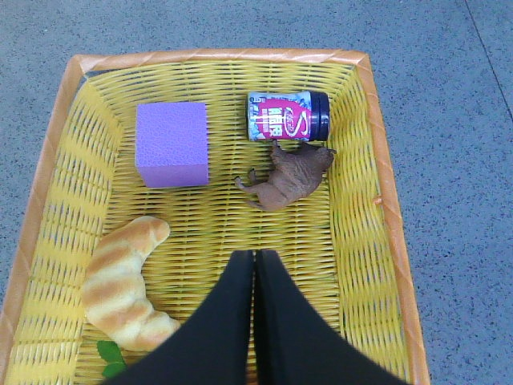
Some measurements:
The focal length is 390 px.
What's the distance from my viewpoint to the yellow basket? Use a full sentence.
The yellow basket sits 36.1 cm from the camera.

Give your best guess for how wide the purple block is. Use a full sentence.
For the purple block, the width is 6.1 cm.

